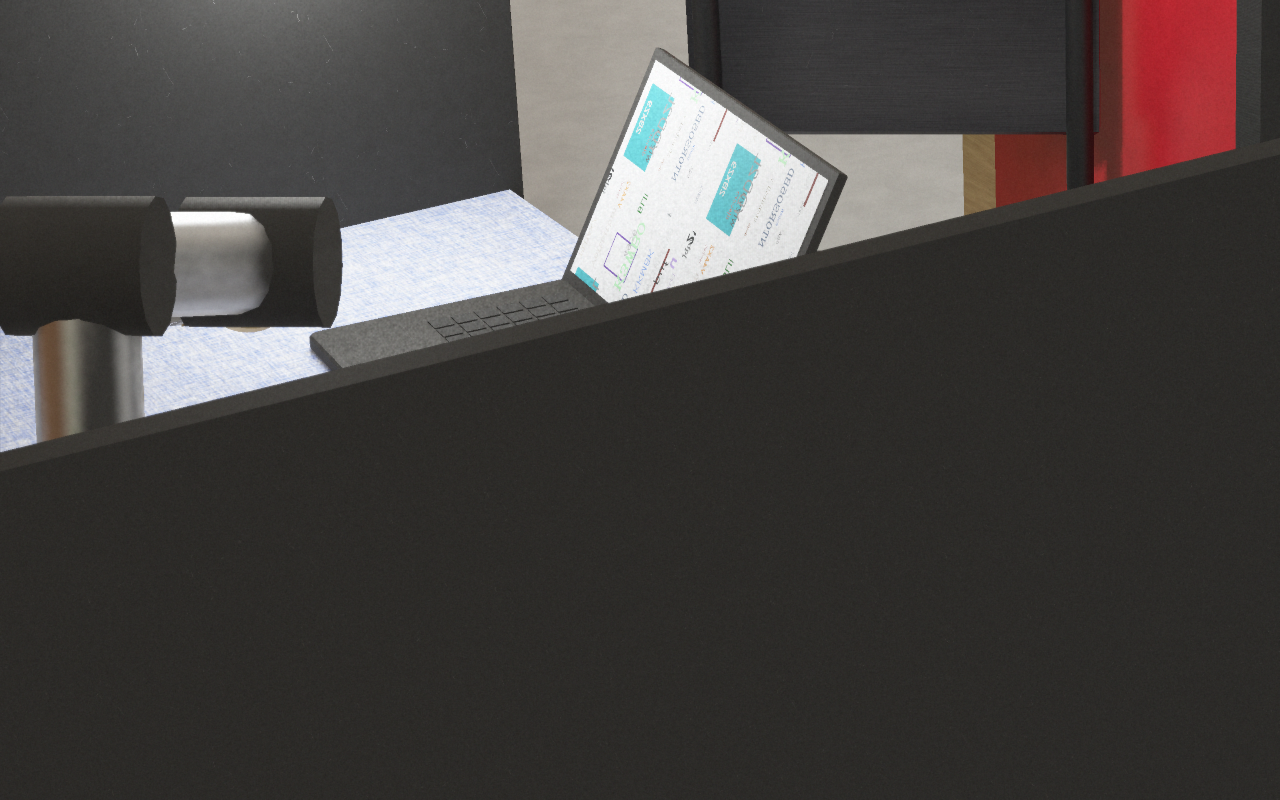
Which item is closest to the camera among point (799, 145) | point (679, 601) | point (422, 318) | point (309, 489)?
point (309, 489)

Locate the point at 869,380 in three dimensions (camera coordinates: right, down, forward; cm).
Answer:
(11.5, -1.0, 194.2)

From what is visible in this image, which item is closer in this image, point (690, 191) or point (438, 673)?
point (438, 673)

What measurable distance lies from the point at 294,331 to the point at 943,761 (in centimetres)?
108.7

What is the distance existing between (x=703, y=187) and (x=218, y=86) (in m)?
0.453

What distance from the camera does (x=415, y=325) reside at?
298.5 centimetres

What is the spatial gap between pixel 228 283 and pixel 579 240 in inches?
24.36

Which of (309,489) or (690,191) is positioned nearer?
(309,489)

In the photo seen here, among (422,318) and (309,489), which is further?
(422,318)

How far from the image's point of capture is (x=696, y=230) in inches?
113.96

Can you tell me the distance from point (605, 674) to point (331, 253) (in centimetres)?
69.6

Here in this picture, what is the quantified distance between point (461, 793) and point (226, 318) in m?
0.695

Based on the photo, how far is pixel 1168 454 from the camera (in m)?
2.048

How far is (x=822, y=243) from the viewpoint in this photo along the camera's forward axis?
5.326 metres

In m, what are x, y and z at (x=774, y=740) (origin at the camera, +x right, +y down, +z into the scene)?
(0.069, 0.175, 1.993)

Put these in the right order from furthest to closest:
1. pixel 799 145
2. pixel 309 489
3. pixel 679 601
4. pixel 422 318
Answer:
1. pixel 422 318
2. pixel 799 145
3. pixel 679 601
4. pixel 309 489

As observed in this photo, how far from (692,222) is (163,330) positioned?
62.1 centimetres

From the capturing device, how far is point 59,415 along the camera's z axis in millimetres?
2365

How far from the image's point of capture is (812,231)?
9.042 feet

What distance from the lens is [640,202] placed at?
297.8 centimetres

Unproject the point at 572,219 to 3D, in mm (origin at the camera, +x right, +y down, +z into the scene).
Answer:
(-95, -254, 5459)

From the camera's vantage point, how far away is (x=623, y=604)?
192.0 centimetres

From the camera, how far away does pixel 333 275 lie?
2565 millimetres
